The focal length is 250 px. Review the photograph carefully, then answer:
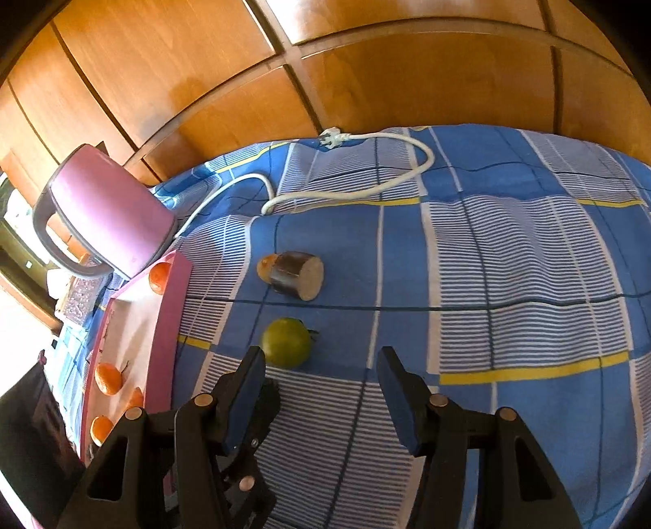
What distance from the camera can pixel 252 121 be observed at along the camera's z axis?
1.057 ft

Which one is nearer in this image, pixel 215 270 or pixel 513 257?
pixel 513 257

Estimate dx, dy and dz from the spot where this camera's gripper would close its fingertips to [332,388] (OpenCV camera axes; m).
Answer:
(0.006, 0.028, 0.018)

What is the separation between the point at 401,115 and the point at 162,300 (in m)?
0.373

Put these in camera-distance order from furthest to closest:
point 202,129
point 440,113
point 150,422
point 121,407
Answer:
point 202,129 > point 440,113 > point 121,407 > point 150,422

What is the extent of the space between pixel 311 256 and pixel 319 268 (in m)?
0.014

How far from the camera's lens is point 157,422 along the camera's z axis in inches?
2.50

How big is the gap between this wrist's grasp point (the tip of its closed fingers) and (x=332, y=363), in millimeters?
32

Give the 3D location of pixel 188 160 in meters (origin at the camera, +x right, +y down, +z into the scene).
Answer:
(-0.257, -0.241, 0.397)

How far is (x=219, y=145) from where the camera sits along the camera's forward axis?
366mm

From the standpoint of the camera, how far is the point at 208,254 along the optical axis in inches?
10.85

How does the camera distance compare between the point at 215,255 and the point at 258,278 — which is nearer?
the point at 258,278

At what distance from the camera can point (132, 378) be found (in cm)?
21.2

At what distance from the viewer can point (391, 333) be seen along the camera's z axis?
0.153 m

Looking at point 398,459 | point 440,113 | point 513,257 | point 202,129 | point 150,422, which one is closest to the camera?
point 150,422

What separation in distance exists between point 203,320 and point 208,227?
5.07 inches

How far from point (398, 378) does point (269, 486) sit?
0.114 m

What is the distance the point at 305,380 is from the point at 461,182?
0.217 m

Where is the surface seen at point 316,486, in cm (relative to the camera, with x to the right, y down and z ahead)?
(-0.2, 11.7, 11.0)

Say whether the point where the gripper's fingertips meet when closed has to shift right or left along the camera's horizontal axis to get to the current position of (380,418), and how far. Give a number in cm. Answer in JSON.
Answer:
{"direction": "right", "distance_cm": 3.3}

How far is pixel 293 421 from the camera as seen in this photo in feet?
0.463

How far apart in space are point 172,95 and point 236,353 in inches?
16.78

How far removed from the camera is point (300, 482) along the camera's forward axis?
0.114 m

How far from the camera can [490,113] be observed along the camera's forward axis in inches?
8.92

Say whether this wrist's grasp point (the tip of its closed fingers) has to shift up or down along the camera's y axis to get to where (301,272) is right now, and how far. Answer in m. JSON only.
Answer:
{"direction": "up", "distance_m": 0.044}

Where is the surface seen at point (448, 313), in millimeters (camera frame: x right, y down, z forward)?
(82, 19, 145)

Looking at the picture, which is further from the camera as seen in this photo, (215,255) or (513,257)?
(215,255)
